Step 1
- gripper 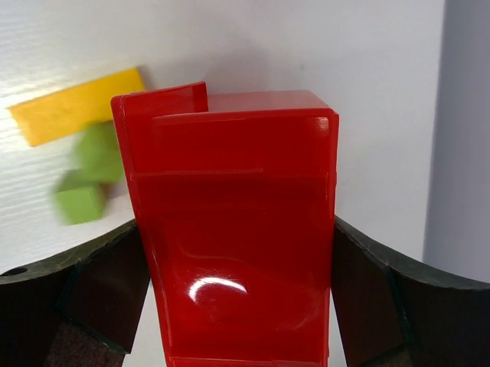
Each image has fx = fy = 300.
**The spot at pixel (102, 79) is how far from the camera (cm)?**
18.4 cm

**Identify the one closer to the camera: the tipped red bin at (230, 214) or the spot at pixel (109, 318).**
the spot at pixel (109, 318)

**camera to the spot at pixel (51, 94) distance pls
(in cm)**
18.1 cm

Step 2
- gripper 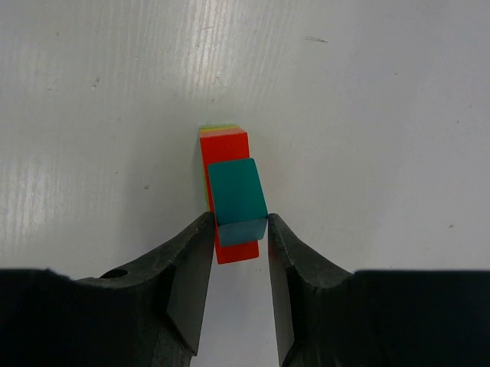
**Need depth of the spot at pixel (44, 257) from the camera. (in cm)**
21.8 cm

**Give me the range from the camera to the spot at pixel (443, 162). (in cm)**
25.9 cm

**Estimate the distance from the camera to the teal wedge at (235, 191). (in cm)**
15.3 cm

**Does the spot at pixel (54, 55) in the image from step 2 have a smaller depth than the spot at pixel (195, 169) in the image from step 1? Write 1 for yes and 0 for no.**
0

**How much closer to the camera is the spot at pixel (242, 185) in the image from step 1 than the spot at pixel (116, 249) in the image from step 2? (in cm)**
12.1 cm

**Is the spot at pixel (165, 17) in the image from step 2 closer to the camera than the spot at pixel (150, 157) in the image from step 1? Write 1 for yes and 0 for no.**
0

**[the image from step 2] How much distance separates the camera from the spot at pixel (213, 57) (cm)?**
20.4 cm

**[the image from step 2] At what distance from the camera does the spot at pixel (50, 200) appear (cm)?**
20.9 cm

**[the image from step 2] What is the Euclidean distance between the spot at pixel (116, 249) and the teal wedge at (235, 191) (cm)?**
12.8 cm

